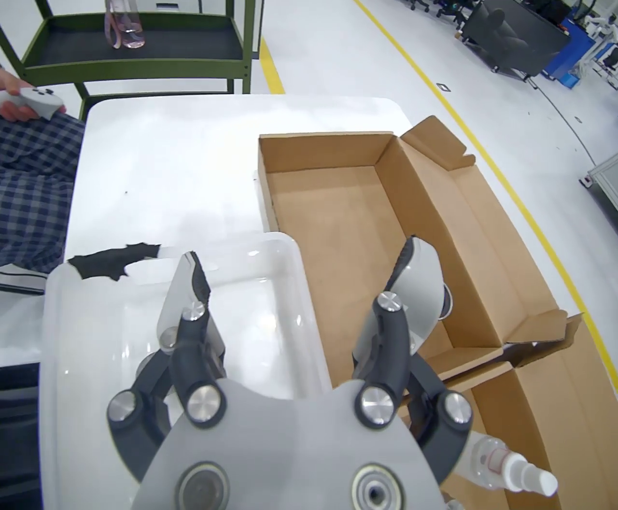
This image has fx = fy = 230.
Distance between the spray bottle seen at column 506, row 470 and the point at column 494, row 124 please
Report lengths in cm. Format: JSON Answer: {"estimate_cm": 270.0}
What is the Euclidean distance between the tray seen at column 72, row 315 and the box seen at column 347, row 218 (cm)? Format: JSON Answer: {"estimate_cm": 33.1}
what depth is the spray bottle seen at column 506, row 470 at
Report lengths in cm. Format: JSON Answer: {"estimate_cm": 14.3}
